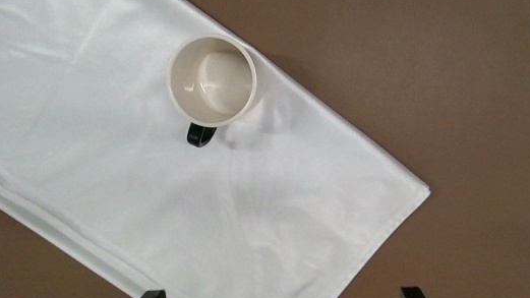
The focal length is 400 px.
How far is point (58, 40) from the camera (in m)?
0.48
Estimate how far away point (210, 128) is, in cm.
46.4
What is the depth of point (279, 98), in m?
0.48
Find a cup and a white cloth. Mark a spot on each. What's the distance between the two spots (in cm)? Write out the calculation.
Cup: pixel (212, 72), depth ≈ 47.9 cm
White cloth: pixel (252, 225), depth ≈ 50.4 cm
Gap across the image ≈ 19.6 cm
Depth gap = 50.4 - 47.9 = 2.5 cm
Straight-line distance = √(gap across the image² + depth gap²) = √(19.6² + 2.5²) = 19.8 cm
